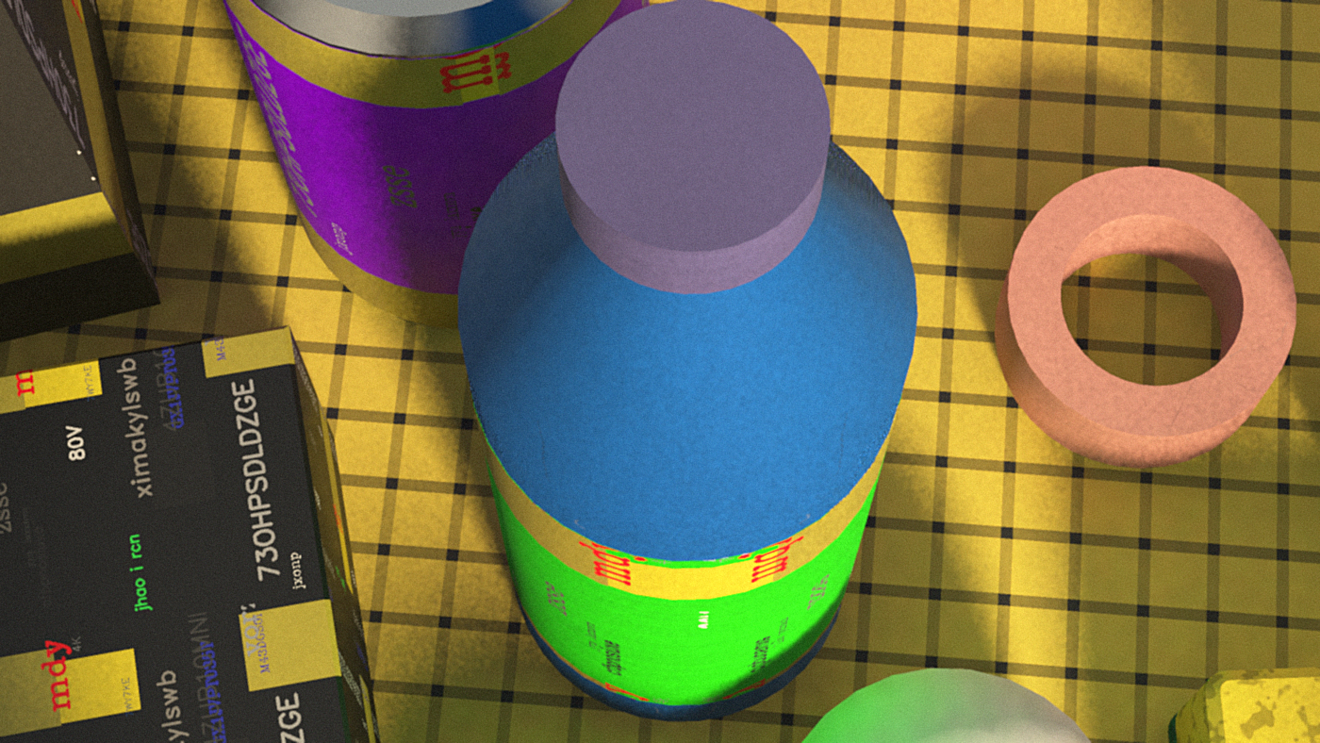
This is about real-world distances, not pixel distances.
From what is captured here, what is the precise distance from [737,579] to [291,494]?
3.13 inches

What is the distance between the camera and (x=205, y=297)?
1.560 feet

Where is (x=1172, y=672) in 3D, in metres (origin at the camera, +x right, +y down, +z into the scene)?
(0.089, 0.052, 0.453)

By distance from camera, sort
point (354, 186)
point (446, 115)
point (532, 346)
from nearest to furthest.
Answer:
1. point (532, 346)
2. point (446, 115)
3. point (354, 186)

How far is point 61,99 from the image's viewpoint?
0.401 meters

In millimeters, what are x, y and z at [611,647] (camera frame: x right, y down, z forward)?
(-8, 43, 404)

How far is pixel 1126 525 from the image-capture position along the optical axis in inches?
18.18

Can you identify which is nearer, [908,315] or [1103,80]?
[908,315]

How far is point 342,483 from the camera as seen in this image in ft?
1.523

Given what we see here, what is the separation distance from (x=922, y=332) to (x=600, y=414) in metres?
0.167

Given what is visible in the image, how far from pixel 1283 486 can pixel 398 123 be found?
0.589 ft

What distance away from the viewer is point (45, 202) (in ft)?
1.385

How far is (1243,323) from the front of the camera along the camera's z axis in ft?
1.489

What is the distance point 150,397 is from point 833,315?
0.136 metres

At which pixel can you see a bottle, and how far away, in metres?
(685, 363), 0.306 metres

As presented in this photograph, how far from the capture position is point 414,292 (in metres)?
0.453

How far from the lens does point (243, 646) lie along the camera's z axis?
392 millimetres

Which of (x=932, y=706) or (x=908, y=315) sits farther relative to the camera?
(x=932, y=706)
